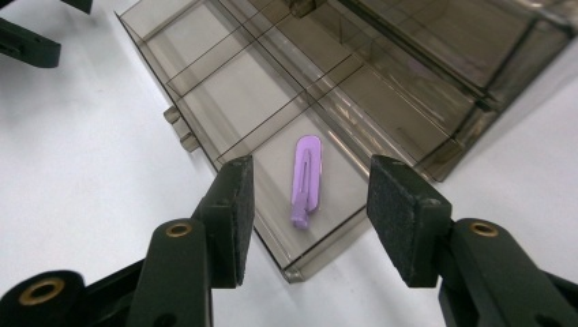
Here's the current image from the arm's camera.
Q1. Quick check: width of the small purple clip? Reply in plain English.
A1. Best guess: 14 millimetres.

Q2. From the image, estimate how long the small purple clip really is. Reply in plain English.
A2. Around 53 millimetres long.

